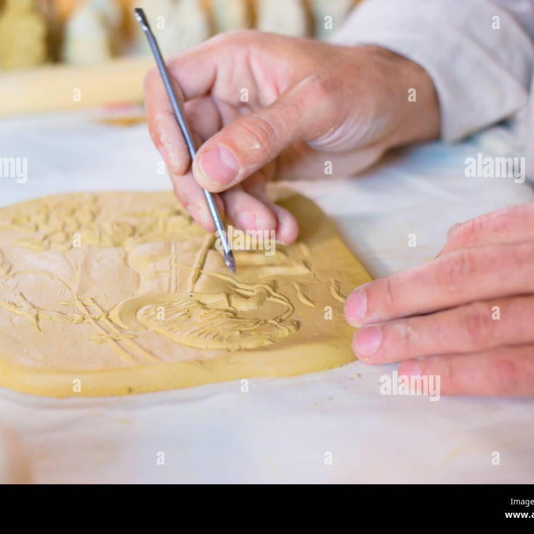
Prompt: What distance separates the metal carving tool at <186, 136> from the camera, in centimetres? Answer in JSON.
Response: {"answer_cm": 51.4}

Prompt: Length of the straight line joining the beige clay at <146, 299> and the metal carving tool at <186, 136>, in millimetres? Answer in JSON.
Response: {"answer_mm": 104}

